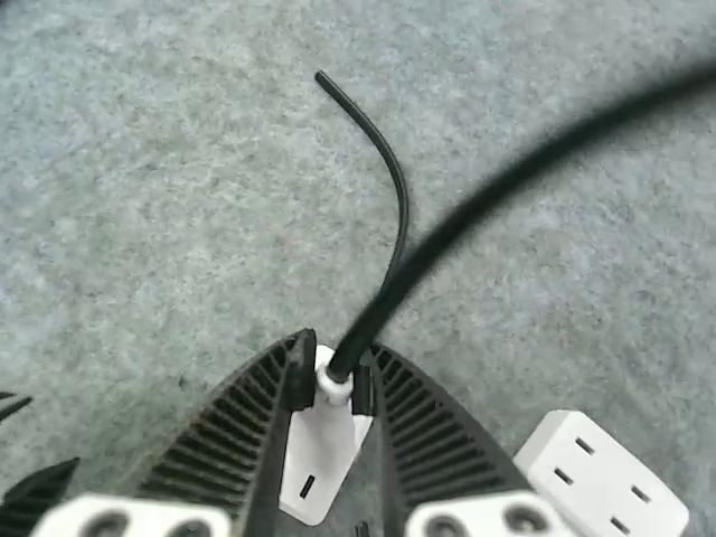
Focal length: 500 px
Relative to the camera, is the point at (176, 165) nearer than the white outlet socket at (319, 449)?
no
What depth does the camera see the point at (454, 358) at, in cm?
18.4
What depth does the camera see the point at (207, 86) at, in cm?
20.8
Which is closest to the camera between the point at (587, 316) and the point at (515, 484)?
point at (515, 484)
I'd like the distance from the camera to the point at (614, 282). Measure in cm.
19.9
Estimate the camera's range to the point at (329, 71). Measure in cm.
21.6
